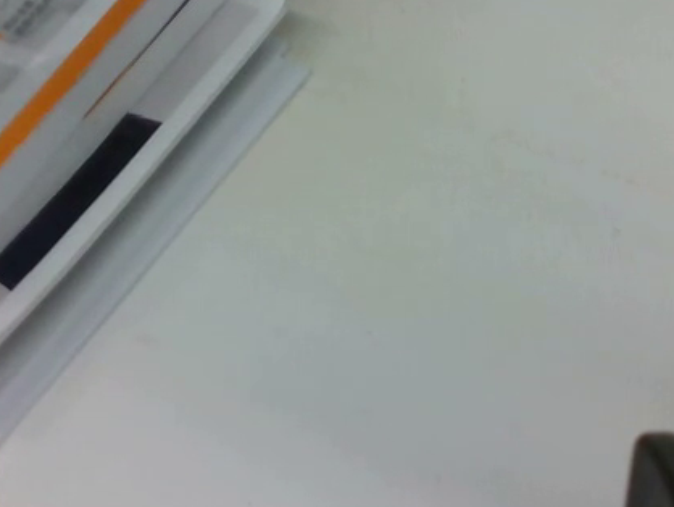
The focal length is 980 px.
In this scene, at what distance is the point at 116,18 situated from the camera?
32.9 centimetres

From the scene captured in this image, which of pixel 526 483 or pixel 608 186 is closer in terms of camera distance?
pixel 526 483

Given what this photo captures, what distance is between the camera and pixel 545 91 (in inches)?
15.14

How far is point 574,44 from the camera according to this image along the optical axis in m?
0.402

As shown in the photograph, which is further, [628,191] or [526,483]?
[628,191]

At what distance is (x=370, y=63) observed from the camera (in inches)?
15.54

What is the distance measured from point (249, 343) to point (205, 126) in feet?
0.324

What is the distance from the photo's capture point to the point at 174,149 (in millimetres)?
362

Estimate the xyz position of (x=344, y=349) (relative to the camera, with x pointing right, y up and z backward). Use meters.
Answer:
(0.002, -0.030, -0.309)

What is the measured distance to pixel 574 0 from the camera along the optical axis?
0.421 m

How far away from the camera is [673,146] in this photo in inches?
14.41

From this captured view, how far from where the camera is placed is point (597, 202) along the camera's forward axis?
34.9 centimetres

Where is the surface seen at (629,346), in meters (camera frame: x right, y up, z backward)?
(0.092, -0.029, -0.311)

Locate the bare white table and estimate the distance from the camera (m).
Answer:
[524,157], 0.362 m

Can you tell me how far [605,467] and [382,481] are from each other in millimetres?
64

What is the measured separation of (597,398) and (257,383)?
10.3 centimetres

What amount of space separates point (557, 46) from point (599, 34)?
0.063 feet
